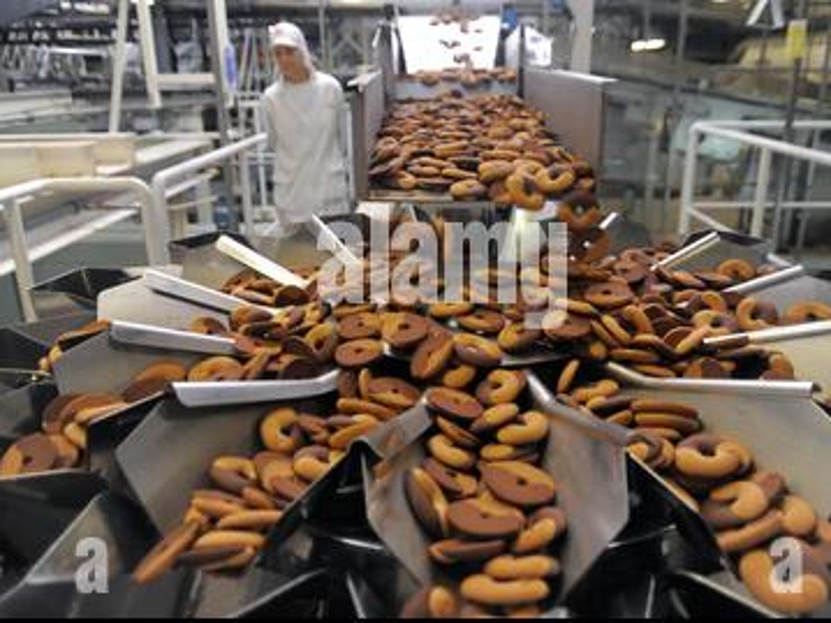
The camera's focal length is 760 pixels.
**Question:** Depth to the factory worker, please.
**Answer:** About 3.80 metres.

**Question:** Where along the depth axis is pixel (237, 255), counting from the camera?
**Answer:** 2.42 metres, roughly.

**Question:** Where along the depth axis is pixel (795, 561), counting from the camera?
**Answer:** Roughly 1.42 metres.

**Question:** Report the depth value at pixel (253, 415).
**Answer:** Somewhere near 1.71 metres.

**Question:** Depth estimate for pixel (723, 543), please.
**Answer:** Looks like 1.45 metres.

